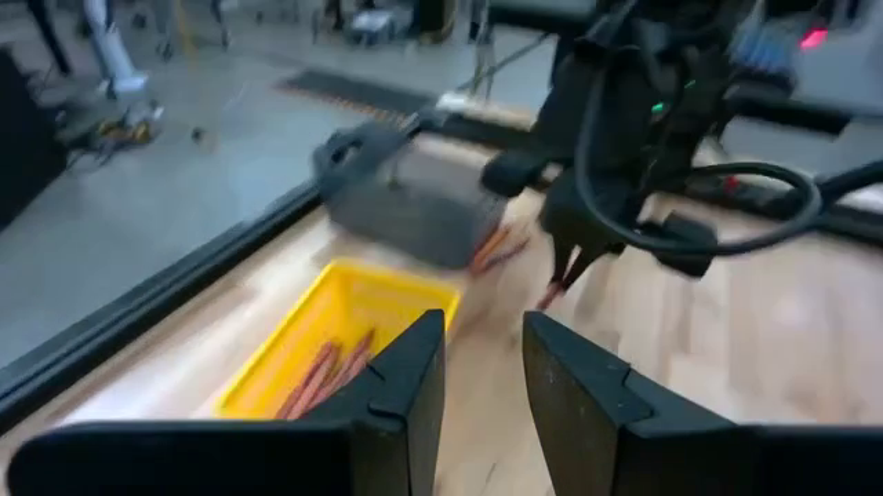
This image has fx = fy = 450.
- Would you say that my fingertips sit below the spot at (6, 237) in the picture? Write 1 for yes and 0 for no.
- 1.
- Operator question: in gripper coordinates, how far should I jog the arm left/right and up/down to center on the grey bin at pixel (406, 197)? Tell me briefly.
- Move the gripper 4.8 cm left and 4.0 cm down.
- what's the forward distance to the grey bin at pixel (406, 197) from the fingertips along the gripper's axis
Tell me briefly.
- 31.4 cm.
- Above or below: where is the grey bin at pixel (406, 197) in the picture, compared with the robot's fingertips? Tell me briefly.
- The grey bin at pixel (406, 197) appears above the robot's fingertips in the picture.
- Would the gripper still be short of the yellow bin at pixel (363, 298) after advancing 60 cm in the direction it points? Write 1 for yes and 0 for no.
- 0
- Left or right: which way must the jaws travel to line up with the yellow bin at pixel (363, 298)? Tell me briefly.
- I'm going with left.
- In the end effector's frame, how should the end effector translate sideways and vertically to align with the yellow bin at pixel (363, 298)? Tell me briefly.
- Shift 8.0 cm left and 10.9 cm down.
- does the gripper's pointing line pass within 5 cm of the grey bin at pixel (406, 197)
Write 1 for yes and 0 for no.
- 0
